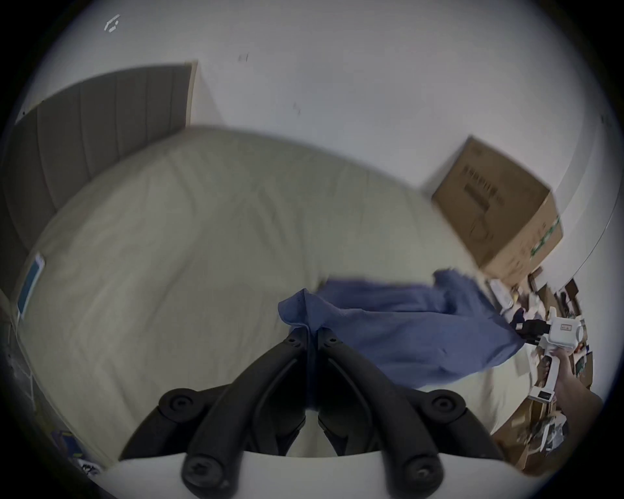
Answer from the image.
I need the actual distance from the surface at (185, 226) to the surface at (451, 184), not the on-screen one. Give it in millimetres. roughly 1207 millimetres
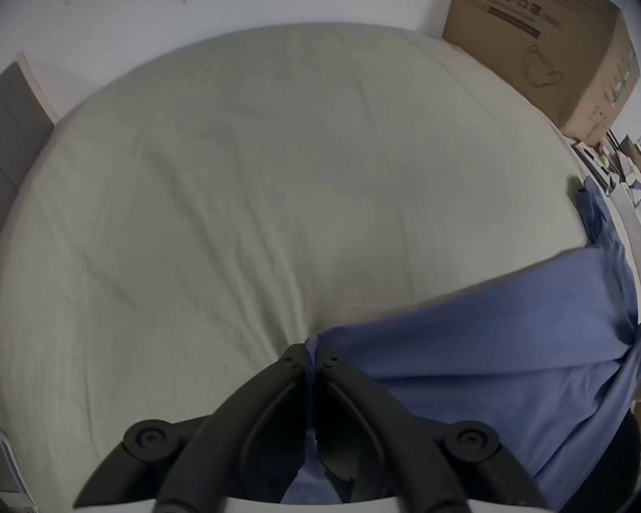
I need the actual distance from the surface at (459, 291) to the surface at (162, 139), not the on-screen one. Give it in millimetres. roughly 322 millimetres
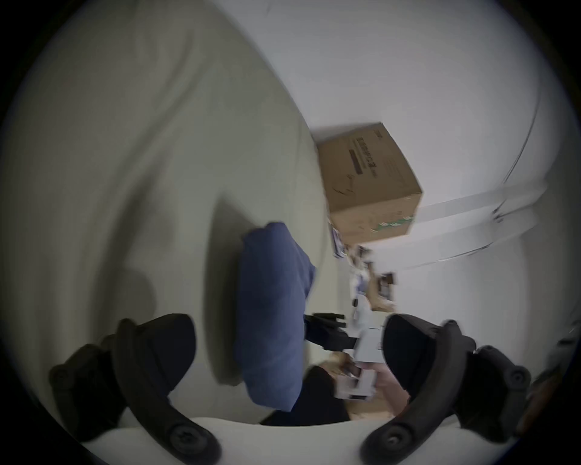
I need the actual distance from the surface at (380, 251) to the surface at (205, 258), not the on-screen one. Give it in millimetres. roughly 3240 millimetres
